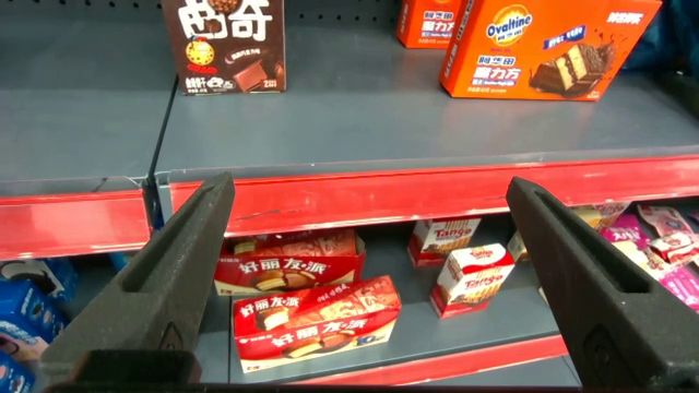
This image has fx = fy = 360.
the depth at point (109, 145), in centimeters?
25.4 centimeters
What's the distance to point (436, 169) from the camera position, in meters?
0.269 meters
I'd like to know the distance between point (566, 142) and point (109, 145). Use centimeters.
36.1 centimeters
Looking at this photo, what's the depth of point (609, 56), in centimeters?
34.1 centimeters
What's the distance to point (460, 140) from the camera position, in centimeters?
29.2 centimeters
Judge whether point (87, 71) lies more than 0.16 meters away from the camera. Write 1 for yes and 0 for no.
1
